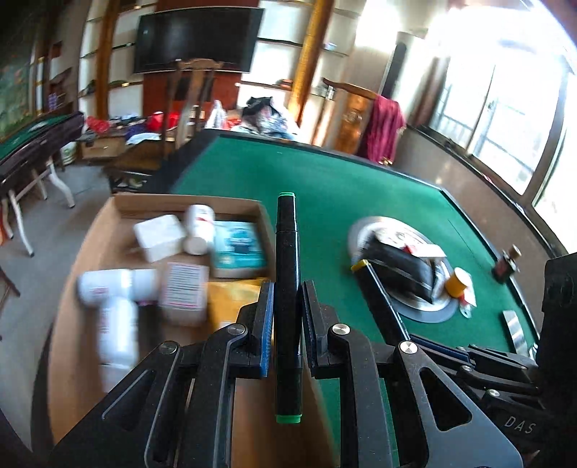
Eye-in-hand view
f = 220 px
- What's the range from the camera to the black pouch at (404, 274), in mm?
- Estimated at 256mm.
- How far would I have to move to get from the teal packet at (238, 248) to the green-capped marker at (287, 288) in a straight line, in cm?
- My estimate is 13.5cm.
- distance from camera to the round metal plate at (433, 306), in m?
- Maybe 0.262m.
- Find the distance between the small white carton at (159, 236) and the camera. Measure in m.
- About 0.211m from the camera.
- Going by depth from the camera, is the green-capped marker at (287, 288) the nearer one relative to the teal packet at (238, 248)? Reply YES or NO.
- YES
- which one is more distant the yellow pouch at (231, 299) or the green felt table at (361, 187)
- The green felt table, by depth.
